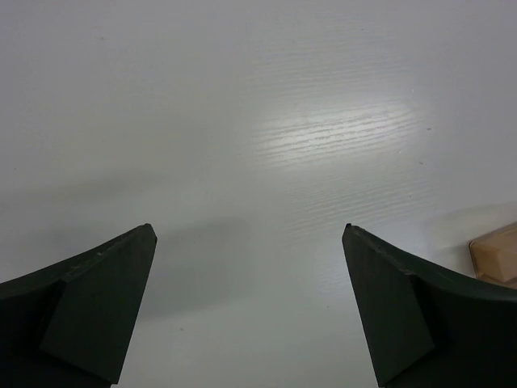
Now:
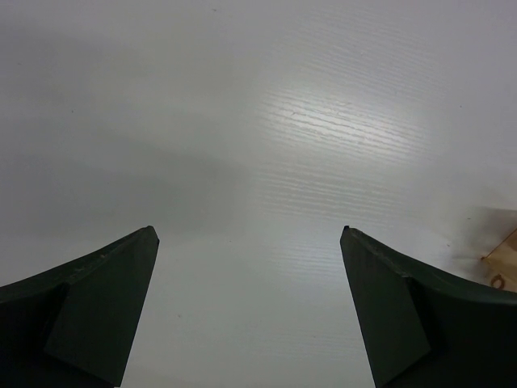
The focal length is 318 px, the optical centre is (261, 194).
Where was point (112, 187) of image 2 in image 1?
[73, 224]
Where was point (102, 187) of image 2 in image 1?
[64, 226]
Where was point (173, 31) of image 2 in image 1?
[74, 70]
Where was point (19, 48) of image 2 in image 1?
out of view
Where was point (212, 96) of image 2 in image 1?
[129, 110]
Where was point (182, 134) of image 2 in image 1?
[116, 153]
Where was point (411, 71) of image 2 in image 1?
[298, 19]
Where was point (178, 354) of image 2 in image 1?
[197, 371]
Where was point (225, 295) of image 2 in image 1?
[217, 292]
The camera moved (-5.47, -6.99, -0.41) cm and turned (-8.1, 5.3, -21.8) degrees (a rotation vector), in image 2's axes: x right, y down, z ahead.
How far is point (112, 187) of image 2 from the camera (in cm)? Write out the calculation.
Same point in image 1: (73, 224)
Lens distortion: small
With the camera's turn undone = (73, 224) rotated by (8.1, -5.3, 21.8) degrees = (40, 97)
Disparity in y = 97 - 187 = -90 px
Pixels from centre = 97 - 194 = -97 px
Depth = (focal length × move down - pixels from centre × move ahead) / disparity = (318 × (-6.99) - (-97) × (-0.41)) / (-90) = (-2222.82 - 39.77) / (-90) = -2262.59 / (-90) = 25.1 cm
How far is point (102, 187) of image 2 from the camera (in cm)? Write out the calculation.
Same point in image 1: (64, 226)
Lens distortion: small
With the camera's turn undone = (64, 226) rotated by (8.1, -5.3, 21.8) degrees = (30, 95)
Disparity in y = 95 - 187 = -92 px
Pixels from centre = 95 - 194 = -99 px
Depth = (focal length × move down - pixels from centre × move ahead) / disparity = (318 × (-6.99) - (-99) × (-0.41)) / (-92) = (-2222.82 - 40.59) / (-92) = -2263.41 / (-92) = 24.6 cm
